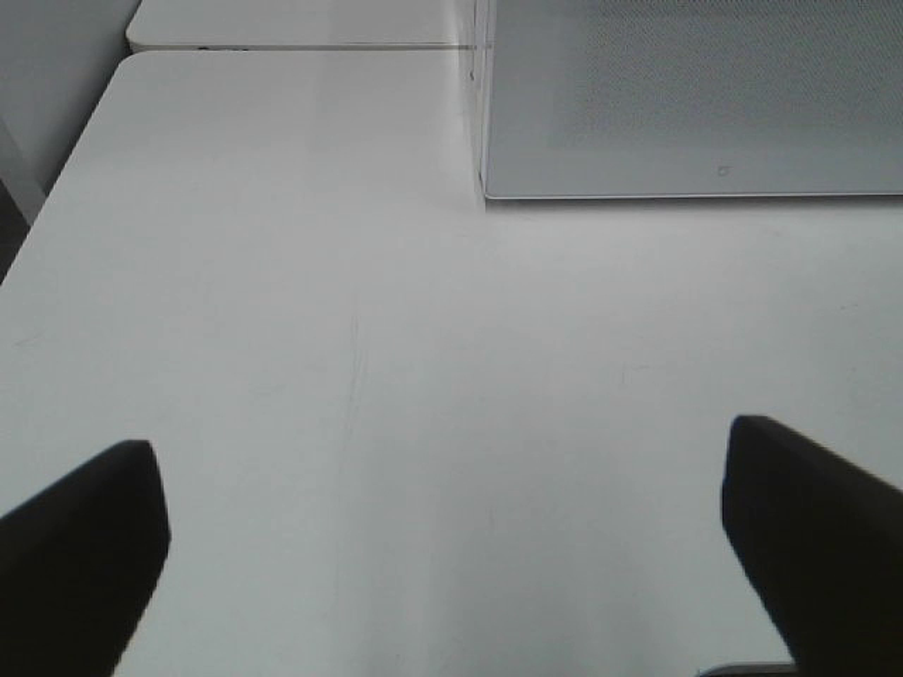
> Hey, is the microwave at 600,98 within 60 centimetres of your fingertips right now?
yep
